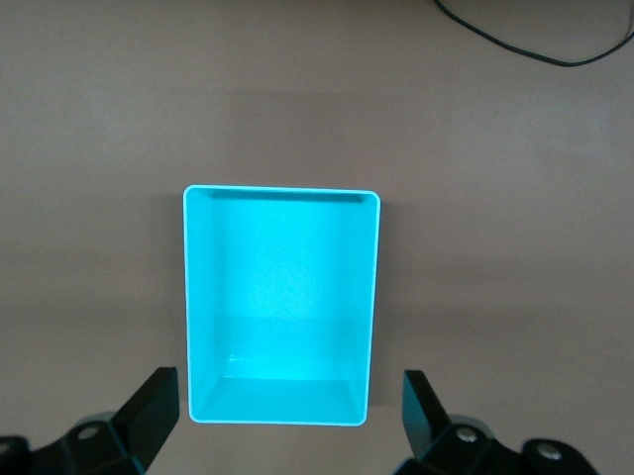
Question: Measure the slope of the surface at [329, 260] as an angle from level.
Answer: About 1°

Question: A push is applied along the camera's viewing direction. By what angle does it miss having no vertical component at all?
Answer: About 81°

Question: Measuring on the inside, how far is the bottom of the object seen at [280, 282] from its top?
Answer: About 10.7 cm

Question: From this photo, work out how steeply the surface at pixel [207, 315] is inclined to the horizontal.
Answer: About 86°

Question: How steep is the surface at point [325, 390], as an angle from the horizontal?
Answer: About 90°

